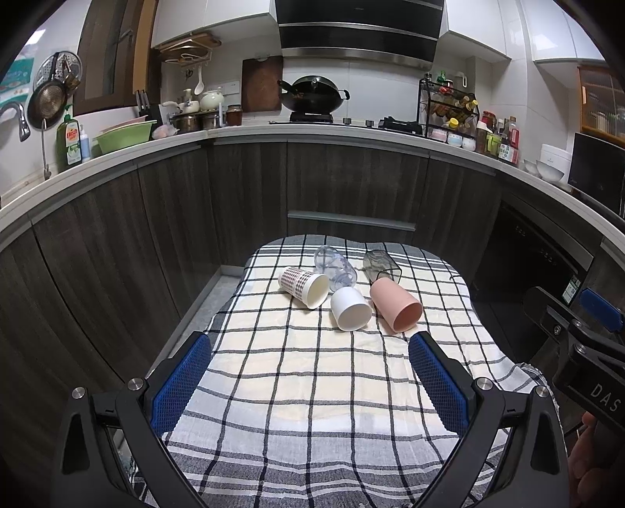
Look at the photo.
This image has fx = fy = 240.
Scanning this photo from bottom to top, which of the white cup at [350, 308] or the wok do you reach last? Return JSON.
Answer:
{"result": "the wok"}
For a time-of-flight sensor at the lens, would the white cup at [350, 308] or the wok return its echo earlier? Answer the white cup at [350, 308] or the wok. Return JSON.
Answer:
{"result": "the white cup"}
